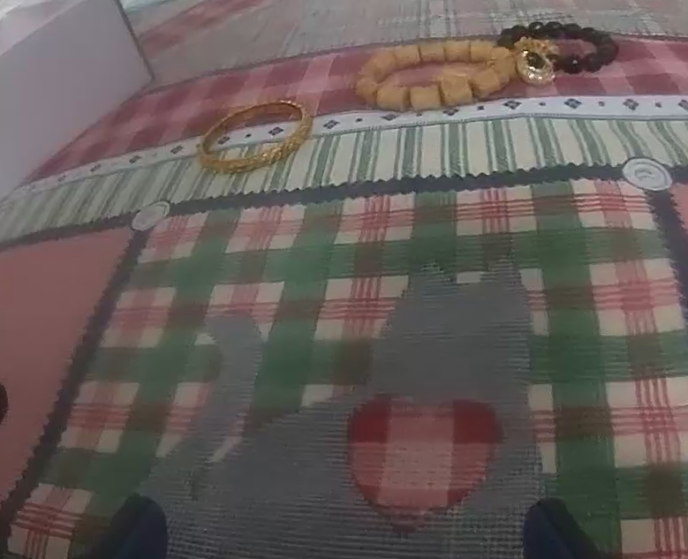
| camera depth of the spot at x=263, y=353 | 197 millimeters. |
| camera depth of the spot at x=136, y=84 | 415 millimeters. |
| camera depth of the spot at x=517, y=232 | 209 millimeters. |
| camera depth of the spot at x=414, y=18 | 386 millimeters. |
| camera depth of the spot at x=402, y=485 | 150 millimeters. |
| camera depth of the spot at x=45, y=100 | 361 millimeters. |
